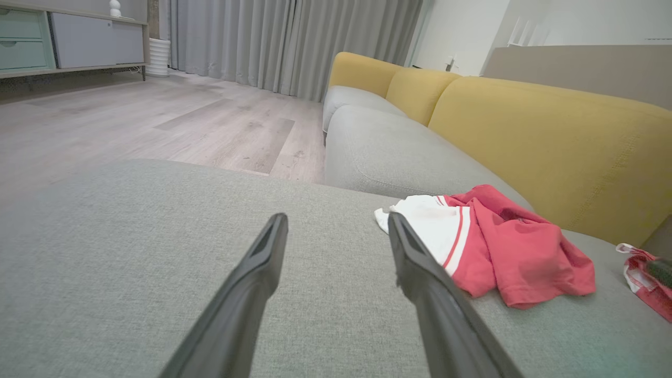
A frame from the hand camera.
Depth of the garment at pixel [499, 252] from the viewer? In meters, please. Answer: 0.281m
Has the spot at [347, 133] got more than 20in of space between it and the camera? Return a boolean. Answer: true
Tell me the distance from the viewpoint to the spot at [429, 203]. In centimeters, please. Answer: 39.6cm
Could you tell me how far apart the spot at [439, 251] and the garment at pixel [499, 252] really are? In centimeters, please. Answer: 6.3cm
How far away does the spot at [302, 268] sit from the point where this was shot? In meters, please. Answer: 0.247m
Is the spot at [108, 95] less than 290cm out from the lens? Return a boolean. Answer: true
